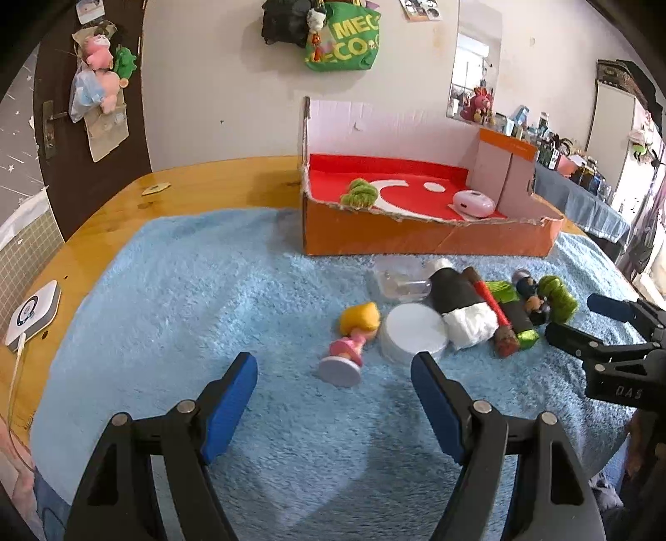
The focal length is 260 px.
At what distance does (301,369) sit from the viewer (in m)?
0.121

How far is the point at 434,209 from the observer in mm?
267

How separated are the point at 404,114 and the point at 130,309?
38.2cm

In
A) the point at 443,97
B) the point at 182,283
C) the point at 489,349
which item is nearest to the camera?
the point at 489,349

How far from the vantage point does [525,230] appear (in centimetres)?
17.2

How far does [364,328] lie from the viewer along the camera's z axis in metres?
0.128

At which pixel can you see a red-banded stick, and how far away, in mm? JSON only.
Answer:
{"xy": [493, 310], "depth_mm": 141}

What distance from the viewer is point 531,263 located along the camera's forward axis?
0.655 ft

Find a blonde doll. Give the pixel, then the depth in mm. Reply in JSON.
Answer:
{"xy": [354, 337], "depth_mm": 124}

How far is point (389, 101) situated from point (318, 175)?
110.6 centimetres

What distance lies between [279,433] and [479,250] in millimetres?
208

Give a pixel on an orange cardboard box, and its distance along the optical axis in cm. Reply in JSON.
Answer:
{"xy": [416, 237], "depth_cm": 17.4}

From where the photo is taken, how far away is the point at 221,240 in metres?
0.199

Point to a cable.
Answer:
(18, 355)

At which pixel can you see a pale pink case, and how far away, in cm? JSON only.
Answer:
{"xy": [475, 204], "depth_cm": 24.3}

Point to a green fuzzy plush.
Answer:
(560, 298)

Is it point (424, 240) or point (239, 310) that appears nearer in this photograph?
point (239, 310)

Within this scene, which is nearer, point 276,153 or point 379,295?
point 379,295

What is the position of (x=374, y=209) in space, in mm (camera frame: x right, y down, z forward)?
(25, -50, 154)

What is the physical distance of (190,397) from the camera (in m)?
0.103

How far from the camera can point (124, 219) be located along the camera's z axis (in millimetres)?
252

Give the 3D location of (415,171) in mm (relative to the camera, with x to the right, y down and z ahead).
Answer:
(121, -175, 339)

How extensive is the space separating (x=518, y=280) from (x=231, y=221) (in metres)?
0.257
